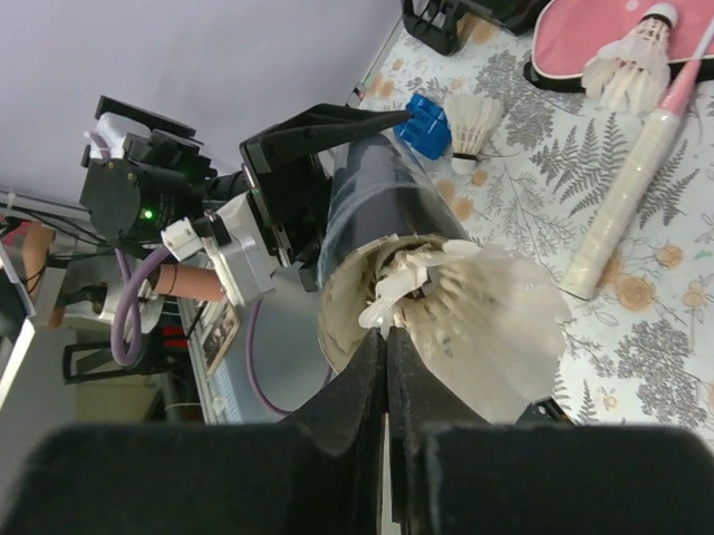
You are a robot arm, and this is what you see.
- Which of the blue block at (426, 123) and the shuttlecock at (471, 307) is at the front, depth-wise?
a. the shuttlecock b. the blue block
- a
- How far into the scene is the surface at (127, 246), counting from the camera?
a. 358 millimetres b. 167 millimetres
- a
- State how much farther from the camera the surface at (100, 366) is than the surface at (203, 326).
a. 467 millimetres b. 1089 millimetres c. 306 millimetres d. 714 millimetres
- b
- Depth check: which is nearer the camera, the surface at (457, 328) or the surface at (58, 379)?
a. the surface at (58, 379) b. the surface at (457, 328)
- b
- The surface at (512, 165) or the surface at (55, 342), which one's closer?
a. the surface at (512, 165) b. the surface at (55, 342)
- a
